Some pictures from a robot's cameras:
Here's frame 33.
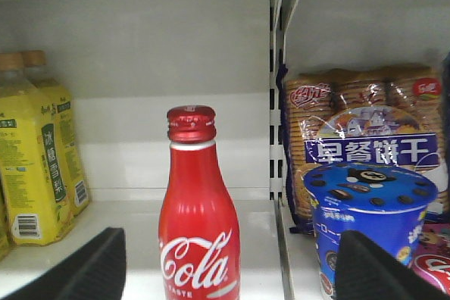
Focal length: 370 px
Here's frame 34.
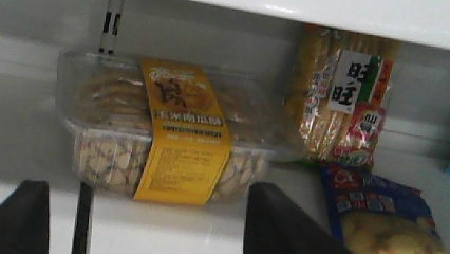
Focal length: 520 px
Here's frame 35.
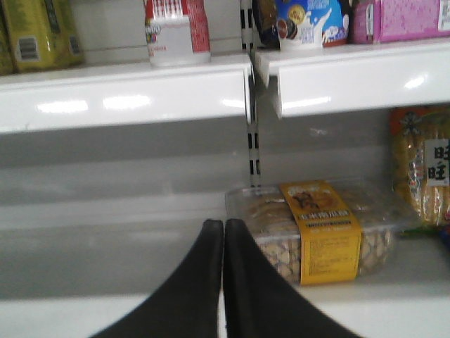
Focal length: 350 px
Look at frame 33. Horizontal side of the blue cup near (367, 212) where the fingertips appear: left
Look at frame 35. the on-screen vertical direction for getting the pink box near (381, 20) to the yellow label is down
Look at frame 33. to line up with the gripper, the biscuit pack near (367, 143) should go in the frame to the left.
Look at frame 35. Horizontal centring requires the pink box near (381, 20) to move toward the left.
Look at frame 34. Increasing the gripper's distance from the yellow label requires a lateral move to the left.
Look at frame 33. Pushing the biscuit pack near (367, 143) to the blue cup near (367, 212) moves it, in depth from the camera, closer
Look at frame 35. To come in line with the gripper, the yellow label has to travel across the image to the left.
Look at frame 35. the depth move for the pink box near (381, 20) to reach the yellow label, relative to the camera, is farther
